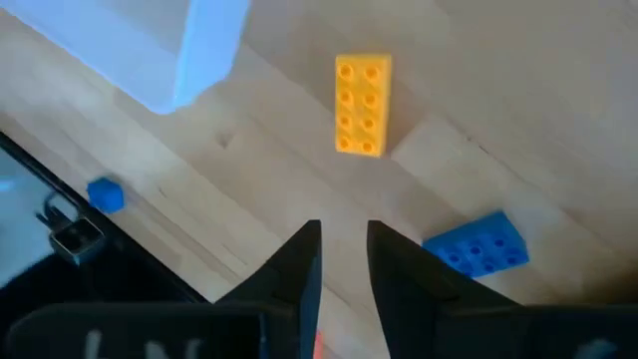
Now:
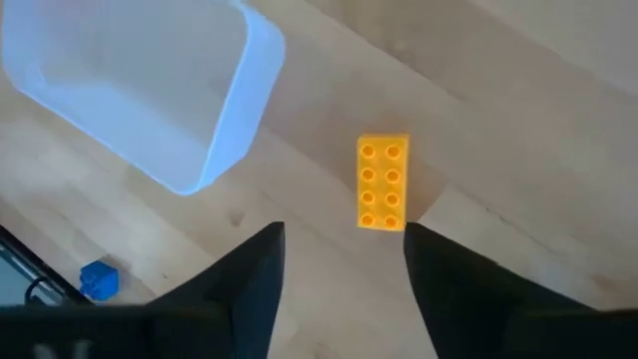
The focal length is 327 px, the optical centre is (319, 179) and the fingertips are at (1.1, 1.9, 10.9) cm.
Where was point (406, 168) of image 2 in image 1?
[387, 92]
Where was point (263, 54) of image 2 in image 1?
out of view
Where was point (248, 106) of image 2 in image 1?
[222, 21]
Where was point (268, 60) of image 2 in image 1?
out of view
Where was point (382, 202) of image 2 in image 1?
[359, 127]
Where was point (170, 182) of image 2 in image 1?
[146, 100]
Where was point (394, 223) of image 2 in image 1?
[370, 148]
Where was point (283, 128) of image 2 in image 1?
[265, 46]
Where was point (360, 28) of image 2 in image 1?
out of view
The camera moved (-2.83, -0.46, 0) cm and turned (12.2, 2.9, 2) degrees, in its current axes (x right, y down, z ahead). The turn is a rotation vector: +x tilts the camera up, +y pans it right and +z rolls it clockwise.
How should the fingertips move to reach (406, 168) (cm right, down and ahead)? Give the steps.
In image 1: (387, 92)
Lens distortion: small
Without the rotation = (387, 92) rotated by (-12.2, -2.9, -2) degrees = (366, 162)
Disparity in x = 366 - 406 = -40 px
Pixels from centre = 366 - 319 = 47 px
Depth = (focal length × move right - pixels from centre × move ahead) / disparity = (327 × (-2.83) - 47 × 0) / (-40) = (-925.41 - 0) / (-40) = -925.41 / (-40) = 23.1 cm
Right of the camera = (x - centre x) × depth / focal length = (406 - 319) × 23.1 / 327 = 6.1 cm
Down from the camera = (y - centre y) × depth / focal length = (168 - 179) × 23.1 / 327 = -0.8 cm
From the fingertips = (right, down, depth) - fingertips = (6.1, -0.8, 23.1) - (1.1, 1.9, 10.9) = (5.0, -2.7, 12.2) cm
Would the fingertips close on that exact spot? no
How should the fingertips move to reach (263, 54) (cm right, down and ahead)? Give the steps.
In image 1: out of view, so can't triangulate
Depth by eye ≈ 20.4 cm
Right of the camera = (x - centre x) × depth / focal length = (263 - 319) × 20.4 / 327 = -3.5 cm
Down from the camera = (y - centre y) × depth / focal length = (54 - 179) × 20.4 / 327 = -7.8 cm
From the fingertips = (right, down, depth) - fingertips = (-3.5, -7.8, 20.4) - (1.1, 1.9, 10.9) = (-4.6, -9.7, 9.5) cm
Would the fingertips close on that exact spot? no
